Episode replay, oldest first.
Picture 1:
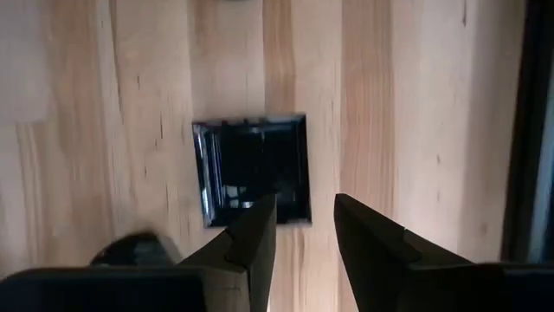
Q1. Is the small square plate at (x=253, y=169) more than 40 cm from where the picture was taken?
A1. No

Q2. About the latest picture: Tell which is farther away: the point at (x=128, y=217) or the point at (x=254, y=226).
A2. The point at (x=128, y=217)

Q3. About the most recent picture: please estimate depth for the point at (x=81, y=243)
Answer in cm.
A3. 18.8 cm

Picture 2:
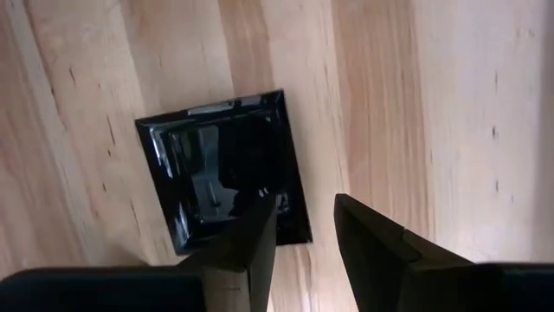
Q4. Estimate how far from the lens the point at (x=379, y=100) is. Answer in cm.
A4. 11.6 cm

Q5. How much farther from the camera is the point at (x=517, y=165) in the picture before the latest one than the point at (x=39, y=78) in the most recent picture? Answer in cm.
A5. 2.6 cm

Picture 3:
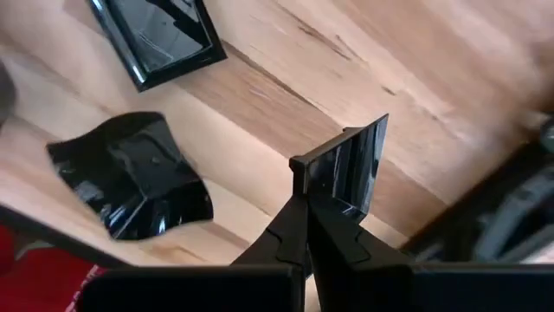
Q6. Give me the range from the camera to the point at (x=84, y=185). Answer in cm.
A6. 19.0 cm

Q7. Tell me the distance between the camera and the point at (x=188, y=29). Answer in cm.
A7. 16.9 cm

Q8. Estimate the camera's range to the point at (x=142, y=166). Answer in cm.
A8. 18.9 cm

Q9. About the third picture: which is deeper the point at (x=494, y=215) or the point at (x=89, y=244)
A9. The point at (x=89, y=244)

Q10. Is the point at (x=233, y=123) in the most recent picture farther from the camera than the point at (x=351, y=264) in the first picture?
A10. Yes

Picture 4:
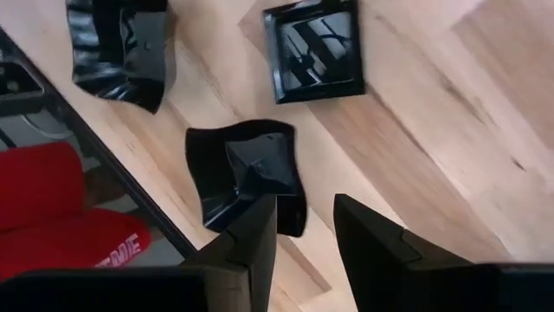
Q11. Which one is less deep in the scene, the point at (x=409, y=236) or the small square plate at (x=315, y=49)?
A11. The point at (x=409, y=236)

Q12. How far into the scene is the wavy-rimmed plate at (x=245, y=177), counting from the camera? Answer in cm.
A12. 21.3 cm

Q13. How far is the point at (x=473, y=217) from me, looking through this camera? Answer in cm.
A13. 19.5 cm

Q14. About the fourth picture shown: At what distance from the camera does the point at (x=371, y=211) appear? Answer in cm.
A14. 8.8 cm

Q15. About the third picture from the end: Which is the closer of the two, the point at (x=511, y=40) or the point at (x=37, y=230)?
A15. The point at (x=511, y=40)

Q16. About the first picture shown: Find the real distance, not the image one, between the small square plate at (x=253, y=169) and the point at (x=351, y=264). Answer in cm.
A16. 9.6 cm

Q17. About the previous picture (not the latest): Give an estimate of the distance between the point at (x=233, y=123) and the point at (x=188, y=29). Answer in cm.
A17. 6.6 cm

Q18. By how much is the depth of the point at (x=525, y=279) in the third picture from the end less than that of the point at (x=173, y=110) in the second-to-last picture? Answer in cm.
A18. 16.1 cm

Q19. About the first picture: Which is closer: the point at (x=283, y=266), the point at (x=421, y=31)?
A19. The point at (x=421, y=31)

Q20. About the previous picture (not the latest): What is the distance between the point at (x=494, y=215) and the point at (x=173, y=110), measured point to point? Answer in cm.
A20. 23.7 cm

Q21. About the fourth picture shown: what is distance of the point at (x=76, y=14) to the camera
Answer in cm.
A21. 20.6 cm

